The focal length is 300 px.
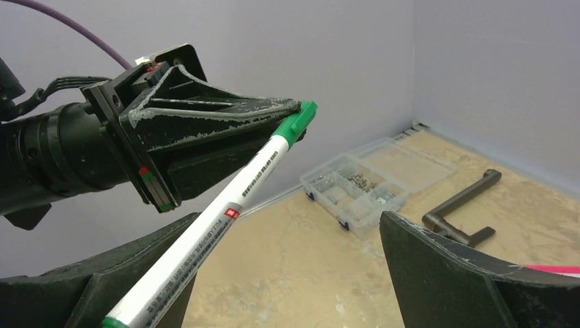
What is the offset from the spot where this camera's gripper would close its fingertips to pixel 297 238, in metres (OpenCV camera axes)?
(0.005, 0.111, 0.426)

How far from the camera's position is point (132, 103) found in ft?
0.514

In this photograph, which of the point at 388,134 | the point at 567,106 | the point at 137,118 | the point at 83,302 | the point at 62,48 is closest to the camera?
the point at 83,302

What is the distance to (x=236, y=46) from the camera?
0.547 meters

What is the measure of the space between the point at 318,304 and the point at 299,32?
49.9 centimetres

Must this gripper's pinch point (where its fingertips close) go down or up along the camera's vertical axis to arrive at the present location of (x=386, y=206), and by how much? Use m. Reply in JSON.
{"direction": "down", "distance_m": 0.044}

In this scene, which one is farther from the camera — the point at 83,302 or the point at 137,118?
the point at 137,118

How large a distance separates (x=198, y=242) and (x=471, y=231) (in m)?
0.533

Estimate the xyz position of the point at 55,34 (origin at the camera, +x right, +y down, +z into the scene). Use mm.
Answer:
(-350, -195, 428)

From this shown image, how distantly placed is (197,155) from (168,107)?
3.1 cm

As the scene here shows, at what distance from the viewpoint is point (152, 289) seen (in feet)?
0.246

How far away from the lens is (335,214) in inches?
23.02

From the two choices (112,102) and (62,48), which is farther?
(62,48)

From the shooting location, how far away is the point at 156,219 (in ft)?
2.108

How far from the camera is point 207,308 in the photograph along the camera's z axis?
49.7 cm

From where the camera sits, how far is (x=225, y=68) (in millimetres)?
555

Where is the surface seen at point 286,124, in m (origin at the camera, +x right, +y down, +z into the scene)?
(-0.004, -0.022, 0.145)

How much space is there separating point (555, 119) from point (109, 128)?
66.2 centimetres

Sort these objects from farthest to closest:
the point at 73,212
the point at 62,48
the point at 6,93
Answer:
the point at 73,212
the point at 62,48
the point at 6,93

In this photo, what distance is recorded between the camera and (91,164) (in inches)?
6.78

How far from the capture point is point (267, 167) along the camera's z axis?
0.122 metres

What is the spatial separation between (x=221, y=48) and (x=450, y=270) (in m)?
0.548

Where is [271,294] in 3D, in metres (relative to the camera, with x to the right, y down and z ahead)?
(-0.039, 0.209, 0.491)

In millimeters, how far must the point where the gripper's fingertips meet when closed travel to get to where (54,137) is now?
144

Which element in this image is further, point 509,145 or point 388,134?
point 388,134

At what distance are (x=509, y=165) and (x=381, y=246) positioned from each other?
336 millimetres

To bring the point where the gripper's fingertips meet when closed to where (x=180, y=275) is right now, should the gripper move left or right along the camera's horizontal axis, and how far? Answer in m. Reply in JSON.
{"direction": "left", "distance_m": 0.030}
